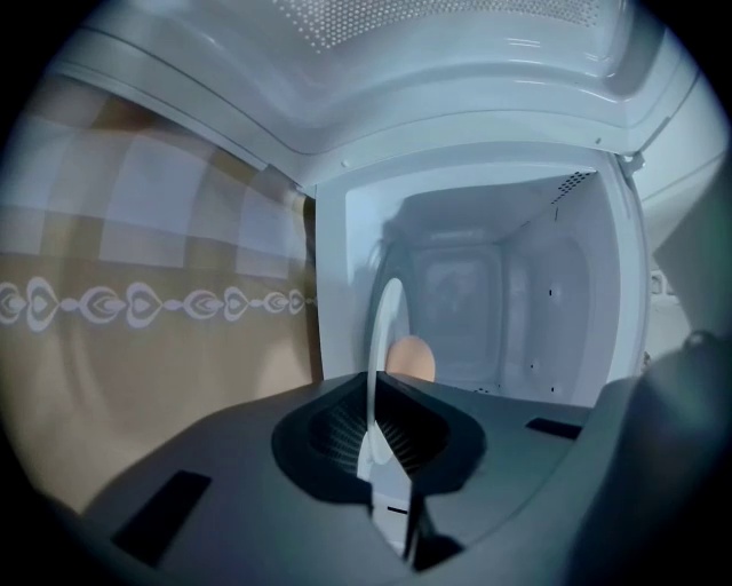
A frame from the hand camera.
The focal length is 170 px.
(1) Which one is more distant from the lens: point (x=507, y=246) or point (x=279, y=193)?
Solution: point (x=507, y=246)
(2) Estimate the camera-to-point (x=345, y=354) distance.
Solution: 113mm
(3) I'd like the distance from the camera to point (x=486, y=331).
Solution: 293mm
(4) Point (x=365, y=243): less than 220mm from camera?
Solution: yep
